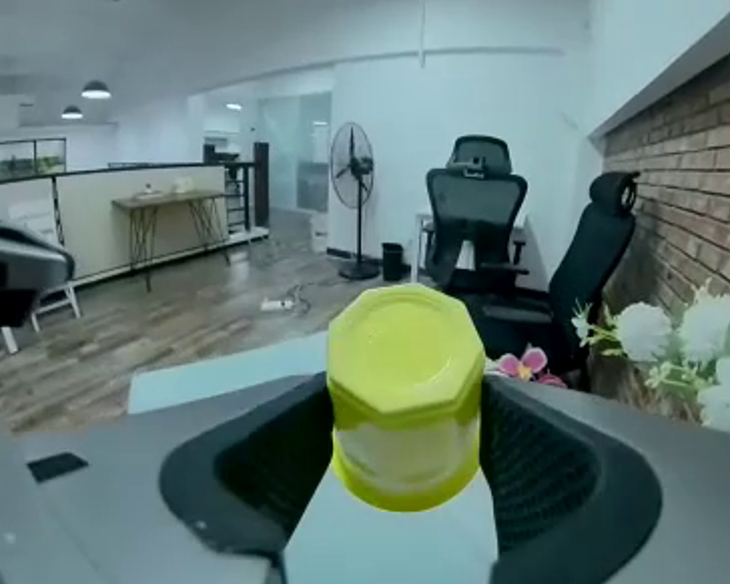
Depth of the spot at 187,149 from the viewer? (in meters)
4.305 m
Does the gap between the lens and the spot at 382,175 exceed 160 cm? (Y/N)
Y
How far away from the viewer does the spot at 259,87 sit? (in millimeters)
3458 mm
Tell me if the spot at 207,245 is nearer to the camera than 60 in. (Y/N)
N
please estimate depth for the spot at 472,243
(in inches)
60.1 in
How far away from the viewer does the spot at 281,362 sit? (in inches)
22.4 in
